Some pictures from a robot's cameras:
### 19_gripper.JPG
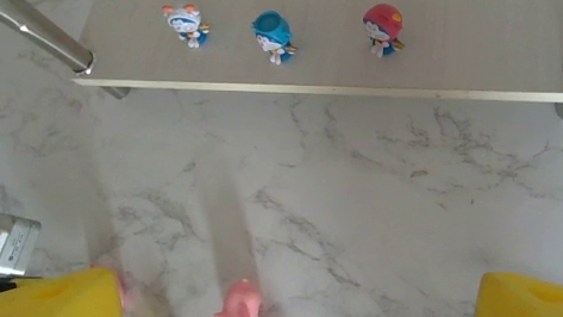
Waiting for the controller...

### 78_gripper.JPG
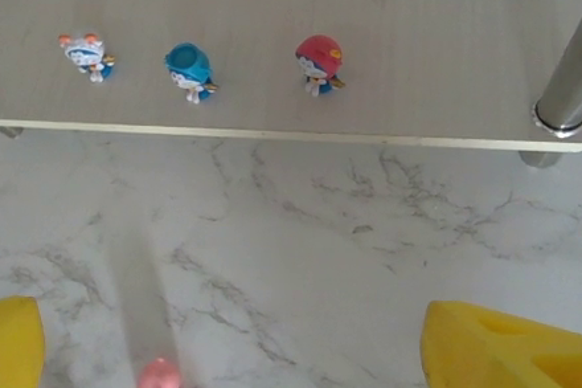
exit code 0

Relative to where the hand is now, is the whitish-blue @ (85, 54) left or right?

Hmm, left.

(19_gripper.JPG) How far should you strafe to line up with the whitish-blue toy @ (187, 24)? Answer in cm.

About 10.1 cm to the left, I think.

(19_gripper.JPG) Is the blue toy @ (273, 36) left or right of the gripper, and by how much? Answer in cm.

My estimate is 2.1 cm to the left.

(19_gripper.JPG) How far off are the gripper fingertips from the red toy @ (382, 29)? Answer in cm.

Approximately 28.4 cm.

